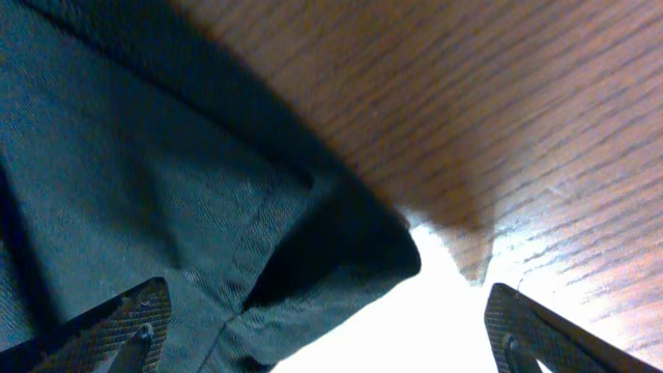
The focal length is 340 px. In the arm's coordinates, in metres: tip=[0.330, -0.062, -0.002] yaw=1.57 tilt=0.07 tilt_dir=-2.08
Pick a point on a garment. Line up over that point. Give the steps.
Garment: at (173, 182)
Spot straight below the gripper: (327, 308)
Offset right in the picture ~ -0.044 m
Offset up in the picture ~ 0.034 m
Picture right, in the arm's axes = (cos(yaw), sin(yaw)) = (cos(1.57), sin(1.57)) = (0.001, 1.000)
Picture up, in the arm's axes = (-sin(yaw), cos(yaw)) = (-1.000, 0.001)
Move = offset right * picture right + offset up * picture up = -0.044 * (0.001, 1.000) + 0.034 * (-1.000, 0.001) = (-0.034, -0.044) m
Goal = tip + move = (0.330, -0.062) + (-0.034, -0.044) = (0.296, -0.106) m
Distance to move = sqrt((-0.034)**2 + (-0.044)**2) = 0.056 m
Lined up to begin with (within 0.02 m)? 0.056 >= 0.02, so no
